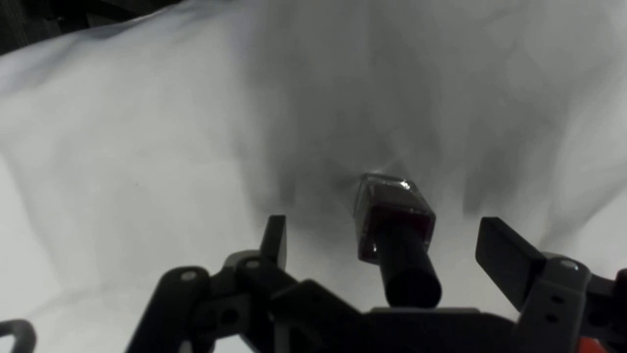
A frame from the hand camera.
### is the spot at pixel [457, 228] behind the dark red nail polish @ [392, 214] depth-wise
Answer yes or no.
Yes

### Depth estimate for the spot at pixel [549, 230], please.
About 18.3 cm

### what depth is the spot at pixel [446, 58] at
About 16.3 cm

